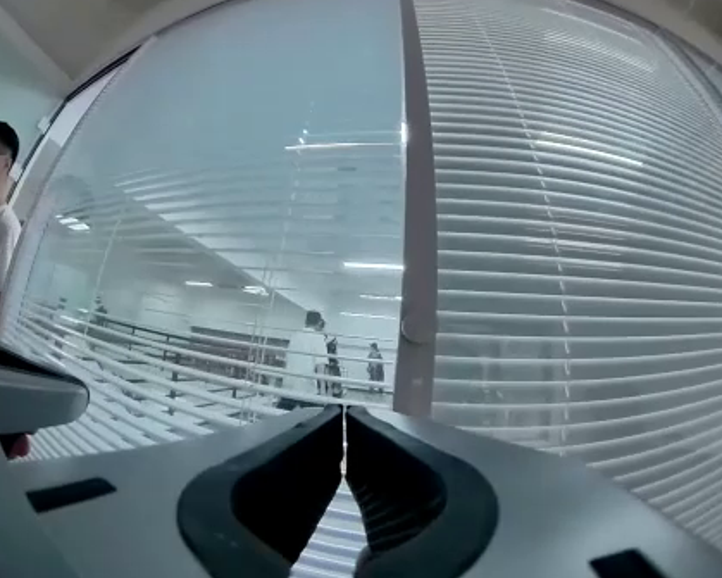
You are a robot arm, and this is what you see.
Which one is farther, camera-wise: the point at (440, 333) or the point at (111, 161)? The point at (111, 161)
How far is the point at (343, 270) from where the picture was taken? ~286 mm
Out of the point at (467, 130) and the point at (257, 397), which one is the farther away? The point at (467, 130)
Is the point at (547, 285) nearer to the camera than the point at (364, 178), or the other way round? The point at (547, 285)
